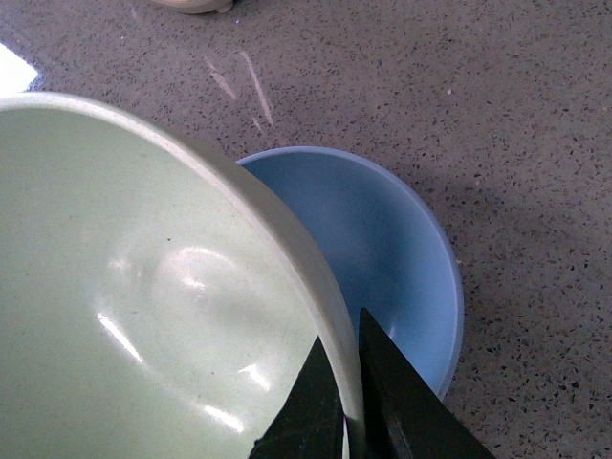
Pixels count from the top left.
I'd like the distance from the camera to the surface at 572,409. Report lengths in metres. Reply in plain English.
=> The range from the camera to the surface at 572,409 is 0.166 m.
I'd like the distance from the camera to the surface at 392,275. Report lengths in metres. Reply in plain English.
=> The range from the camera to the surface at 392,275 is 0.180 m.
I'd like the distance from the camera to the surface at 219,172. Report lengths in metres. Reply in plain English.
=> The range from the camera to the surface at 219,172 is 0.066 m.
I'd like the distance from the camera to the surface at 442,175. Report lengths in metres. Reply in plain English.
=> The range from the camera to the surface at 442,175 is 0.211 m.
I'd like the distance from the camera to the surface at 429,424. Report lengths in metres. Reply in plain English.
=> The range from the camera to the surface at 429,424 is 0.063 m.
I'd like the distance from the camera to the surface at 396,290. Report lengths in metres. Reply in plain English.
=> The range from the camera to the surface at 396,290 is 0.179 m.
